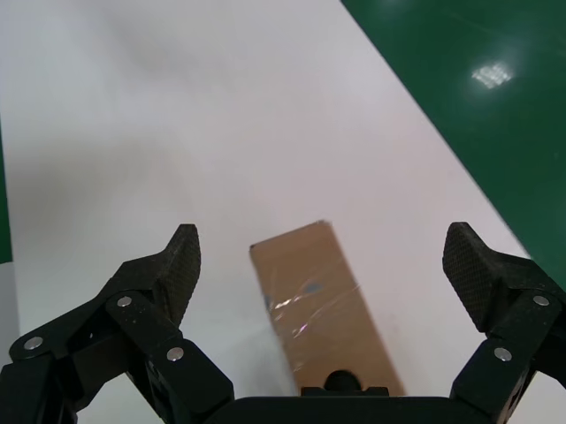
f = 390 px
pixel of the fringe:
not in view
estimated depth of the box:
20.9 cm
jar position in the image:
no jar in view
